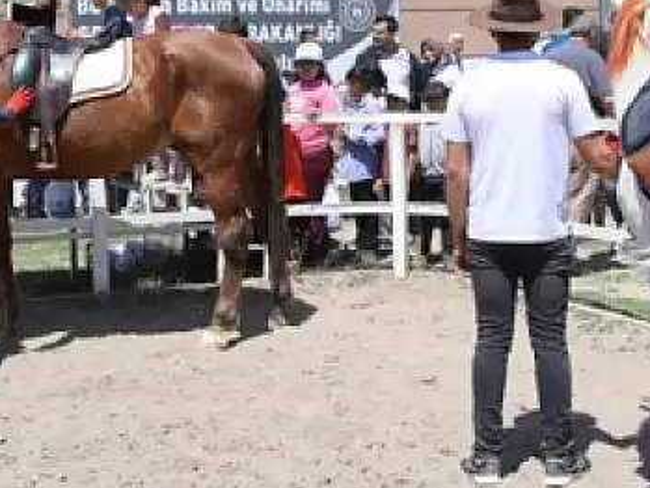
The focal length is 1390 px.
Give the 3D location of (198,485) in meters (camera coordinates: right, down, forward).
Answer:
(-0.54, 1.03, 6.02)

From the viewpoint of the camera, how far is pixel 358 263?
11.7 m

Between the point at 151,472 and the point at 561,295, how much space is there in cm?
196

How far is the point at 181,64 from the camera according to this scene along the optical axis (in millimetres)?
9070

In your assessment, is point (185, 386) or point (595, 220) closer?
point (185, 386)

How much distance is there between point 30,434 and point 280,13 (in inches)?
469

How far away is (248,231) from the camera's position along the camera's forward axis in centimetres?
928

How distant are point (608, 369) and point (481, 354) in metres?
2.32

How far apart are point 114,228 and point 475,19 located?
4525 mm

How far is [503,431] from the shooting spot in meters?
6.81

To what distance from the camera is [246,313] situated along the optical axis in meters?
9.79

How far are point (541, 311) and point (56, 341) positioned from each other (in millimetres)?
4152

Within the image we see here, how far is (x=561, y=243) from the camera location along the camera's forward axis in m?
5.90

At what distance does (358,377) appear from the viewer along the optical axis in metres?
7.89

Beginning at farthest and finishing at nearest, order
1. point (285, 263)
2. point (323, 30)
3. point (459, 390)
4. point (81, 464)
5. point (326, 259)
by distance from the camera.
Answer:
point (323, 30)
point (326, 259)
point (285, 263)
point (459, 390)
point (81, 464)

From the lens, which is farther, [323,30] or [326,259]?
[323,30]

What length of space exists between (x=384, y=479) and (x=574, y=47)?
5172 mm

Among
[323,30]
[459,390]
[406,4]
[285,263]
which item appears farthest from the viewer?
[406,4]

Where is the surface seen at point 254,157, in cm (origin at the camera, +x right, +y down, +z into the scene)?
(-49, -60, 958)

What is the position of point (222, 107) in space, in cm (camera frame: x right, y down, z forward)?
(-68, -91, 917)

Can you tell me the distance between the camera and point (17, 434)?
6.89 m

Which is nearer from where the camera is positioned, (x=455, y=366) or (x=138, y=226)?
(x=455, y=366)

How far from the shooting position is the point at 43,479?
6.14 m
